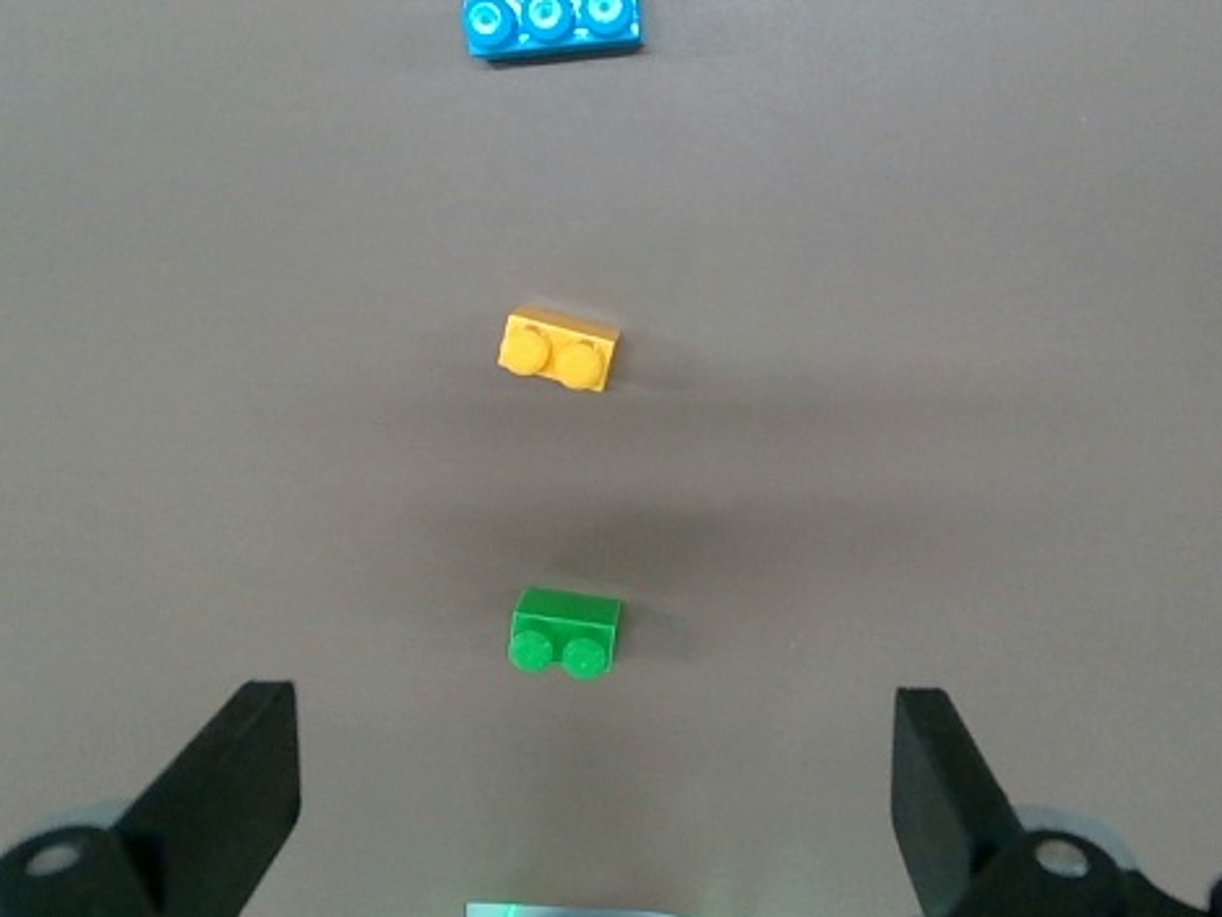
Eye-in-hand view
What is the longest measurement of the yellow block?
6.2 cm.
